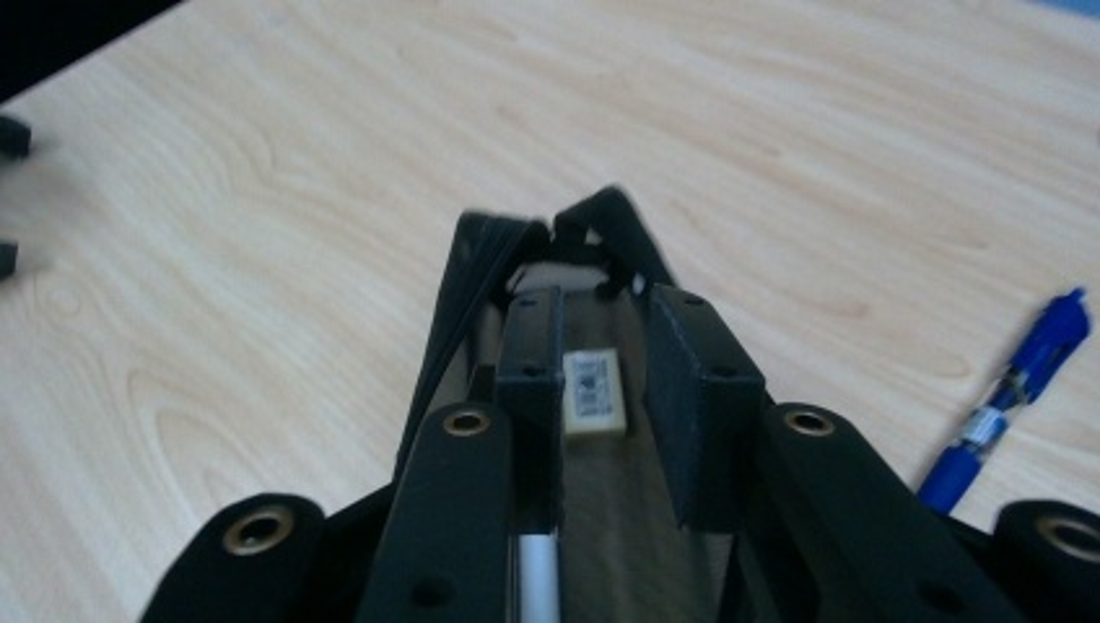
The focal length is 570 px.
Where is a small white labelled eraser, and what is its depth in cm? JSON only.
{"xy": [592, 390], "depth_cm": 21.9}
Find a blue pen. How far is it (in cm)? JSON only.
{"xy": [1002, 395], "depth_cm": 20.4}
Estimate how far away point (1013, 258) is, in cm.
24.2
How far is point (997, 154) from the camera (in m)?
0.272
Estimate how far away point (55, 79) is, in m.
0.373
